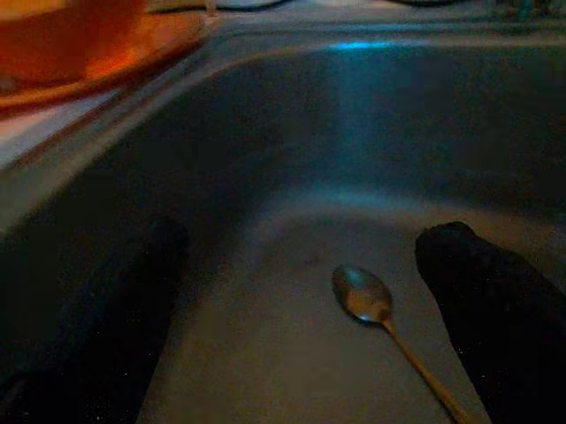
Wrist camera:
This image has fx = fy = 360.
[request] Taking point column 127, row 283 as the closer one, how much farther is point column 436, row 31? Use a full sentence.
[reply] Taking point column 127, row 283 as the reference, point column 436, row 31 is farther away by 0.206 metres.
[request] Which lies at a shorter distance from the camera: point column 34, row 202 or point column 319, row 310? Use a full sentence.
[reply] Of point column 34, row 202 and point column 319, row 310, the shallower in depth is point column 34, row 202.
[request] What distance is point column 279, row 386 from the camera at? Use a full sentence.
[reply] The camera is separated from point column 279, row 386 by 0.258 metres.
[request] What depth would a depth sensor at the camera report for point column 267, row 48? Use a full sentence.
[reply] Relative to the camera, point column 267, row 48 sits at a depth of 0.296 metres.
[request] Need depth of point column 259, row 214 from the camera. Use a full sentence.
[reply] The estimated depth of point column 259, row 214 from the camera is 0.341 metres.
